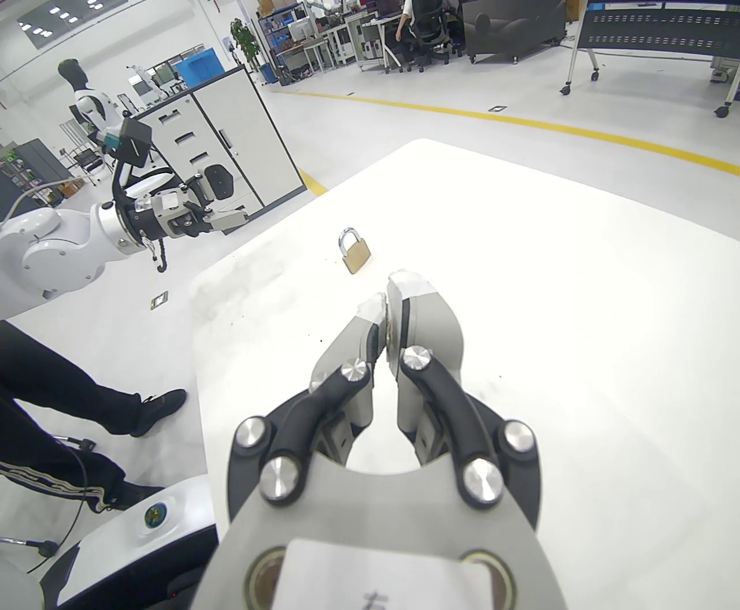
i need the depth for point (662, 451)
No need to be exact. Around 18 centimeters.
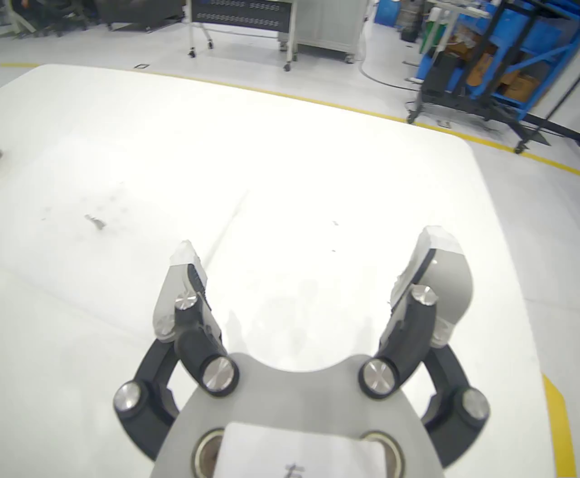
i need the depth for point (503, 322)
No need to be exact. Around 21 centimeters.
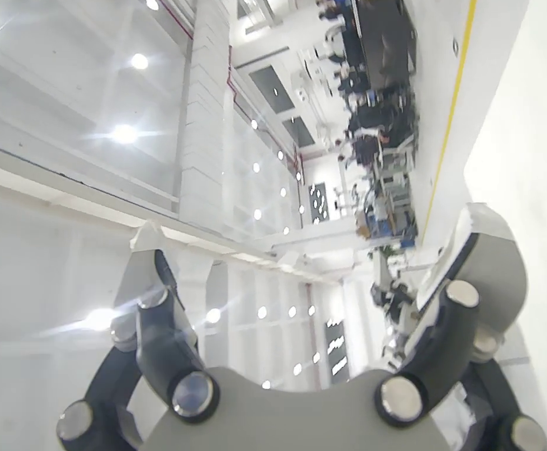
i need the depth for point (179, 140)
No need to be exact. Around 451 centimeters.
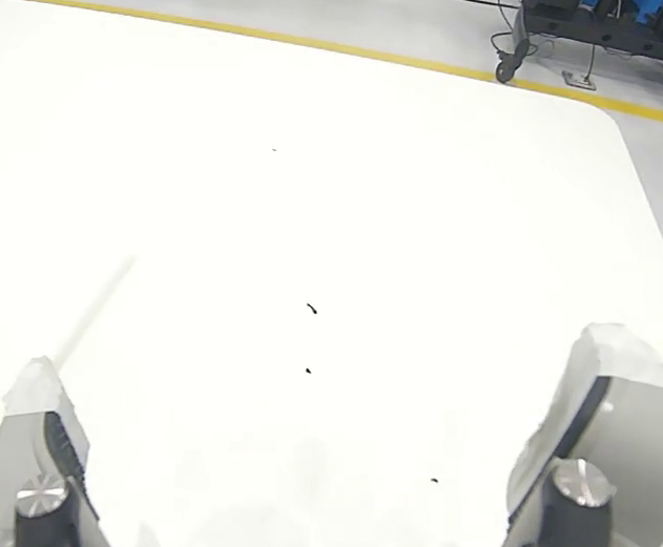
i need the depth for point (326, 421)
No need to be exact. Around 22 centimeters.
